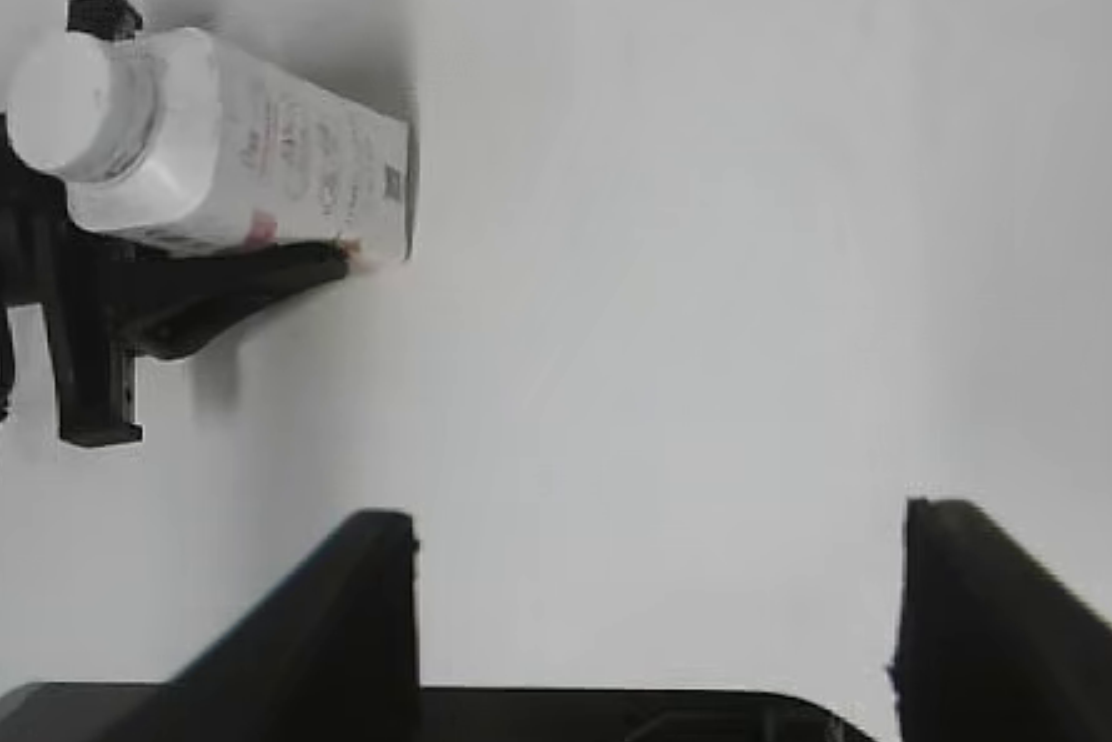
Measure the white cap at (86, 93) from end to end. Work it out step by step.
Real size ≈ 3.7 cm
Endpoints: (57, 175), (104, 46)
Size in the image = √((104 − 57)² + (175 − 46)²) = 137 px
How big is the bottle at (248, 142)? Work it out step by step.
Real size ≈ 12.8 cm
Endpoints: (10, 136), (409, 147)
Size in the image = √((409 − 10)² + (147 − 136)²) = 399 px
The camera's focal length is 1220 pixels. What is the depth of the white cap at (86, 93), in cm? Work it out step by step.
Distance = focal length × real size ÷ size in the image = 1220 × 3.7 ÷ 137 = 32.9 cm
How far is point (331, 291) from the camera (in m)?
0.448
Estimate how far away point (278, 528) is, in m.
0.442
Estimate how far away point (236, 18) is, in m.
0.486
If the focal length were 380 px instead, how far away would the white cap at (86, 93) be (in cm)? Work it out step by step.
Distance = focal length × real size ÷ size in the image = 380 × 3.7 ÷ 137 = 10.3 cm
